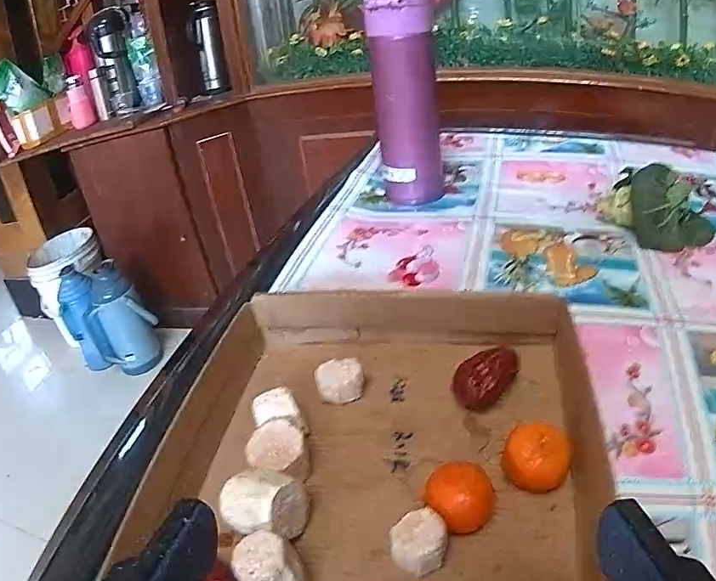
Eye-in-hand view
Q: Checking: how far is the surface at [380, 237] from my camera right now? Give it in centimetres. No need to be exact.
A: Roughly 47 centimetres from the viewpoint.
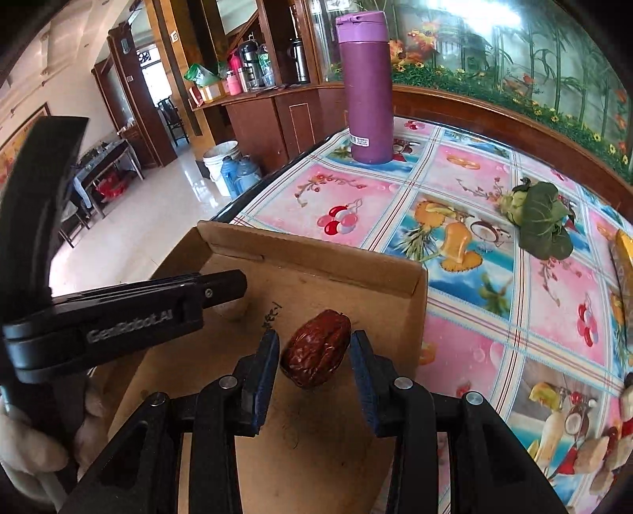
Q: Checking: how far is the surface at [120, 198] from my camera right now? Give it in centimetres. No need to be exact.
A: Roughly 245 centimetres from the viewpoint.
